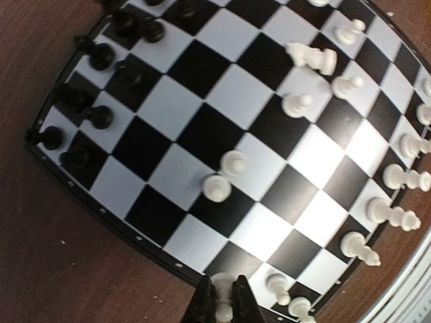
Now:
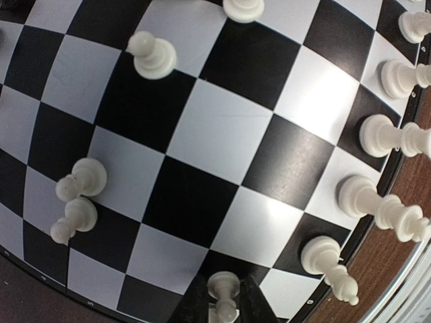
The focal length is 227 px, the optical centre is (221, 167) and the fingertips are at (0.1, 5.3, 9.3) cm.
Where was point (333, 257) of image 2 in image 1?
[362, 243]
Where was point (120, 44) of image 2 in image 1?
[274, 88]
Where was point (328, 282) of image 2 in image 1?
[360, 257]
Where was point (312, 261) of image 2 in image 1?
[348, 245]
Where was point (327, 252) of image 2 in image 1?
[358, 240]
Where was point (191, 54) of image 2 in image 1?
[312, 109]
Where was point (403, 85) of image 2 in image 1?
[412, 149]
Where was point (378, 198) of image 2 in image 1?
[391, 209]
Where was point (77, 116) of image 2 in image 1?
[233, 120]
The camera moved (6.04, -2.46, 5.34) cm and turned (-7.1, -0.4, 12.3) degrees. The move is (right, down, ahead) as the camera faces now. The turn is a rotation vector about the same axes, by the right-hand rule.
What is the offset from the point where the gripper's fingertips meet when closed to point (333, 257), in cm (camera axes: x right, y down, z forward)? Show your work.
Same point in image 1: (362, 243)
Lens distortion: large, but it has little effect on this depth
Without the rotation = (362, 243) rotated by (7.1, 0.4, -12.3) degrees = (370, 182)
Parallax in y = 182 − 257 = -75 px
Pixels from centre = 182 − 167 = 15 px
Depth = (focal length × move down − pixels from centre × move ahead) / parallax = (227 × (-2.46) − 15 × 5.34) / (-75) = (-558.42 − 80.1) / (-75) = -638.52 / (-75) = 8.5 cm
Right of the camera ≈ 4.8 cm
Down from the camera ≈ 3.9 cm
From the fingertips = (right, down, depth) − fingertips = (4.8, 3.9, 8.5) − (0.1, 5.3, 9.3) = (4.7, -1.4, -0.8) cm
If I closed now, would that point be between the fingertips? maybe
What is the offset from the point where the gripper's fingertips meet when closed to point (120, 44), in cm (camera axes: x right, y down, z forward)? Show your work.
Same point in image 1: (274, 88)
Lens distortion: too large to triangulate
Depth by eye ≈ 7.5 cm
Right of the camera ≈ -4.0 cm
Down from the camera ≈ -4.9 cm
From the fingertips = (right, down, depth) − fingertips = (-4.0, -4.9, 7.5) − (0.1, 5.3, 9.3) = (-4.1, -10.2, -1.8) cm
If I closed now, would that point be between the fingertips? no
